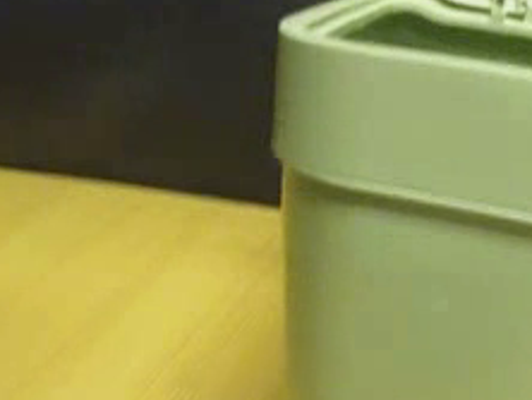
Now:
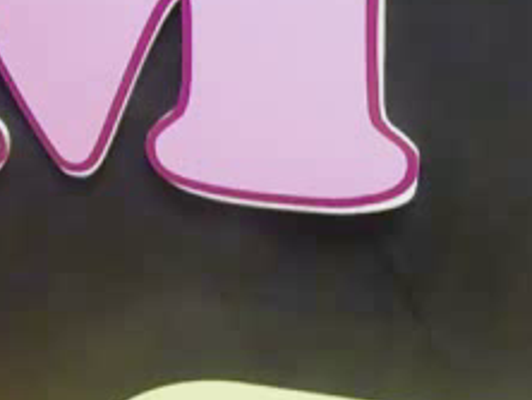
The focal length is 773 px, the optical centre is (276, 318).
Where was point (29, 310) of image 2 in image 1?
[240, 40]
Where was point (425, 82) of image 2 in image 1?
out of view
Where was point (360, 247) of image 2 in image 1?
out of view
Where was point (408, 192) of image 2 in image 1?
out of view
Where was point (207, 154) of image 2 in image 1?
out of view
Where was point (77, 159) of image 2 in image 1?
out of view
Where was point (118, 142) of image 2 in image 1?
out of view
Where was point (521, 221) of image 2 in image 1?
out of view
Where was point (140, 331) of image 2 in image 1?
hidden
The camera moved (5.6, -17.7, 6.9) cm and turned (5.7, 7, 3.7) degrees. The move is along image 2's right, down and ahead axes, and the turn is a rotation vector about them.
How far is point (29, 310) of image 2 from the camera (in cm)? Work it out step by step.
In image 1: (240, 40)
Lens distortion: too large to triangulate
Depth by eye ≈ 50.9 cm
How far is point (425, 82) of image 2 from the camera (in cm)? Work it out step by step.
In image 1: out of view, so can't triangulate
Depth by eye ≈ 35.6 cm
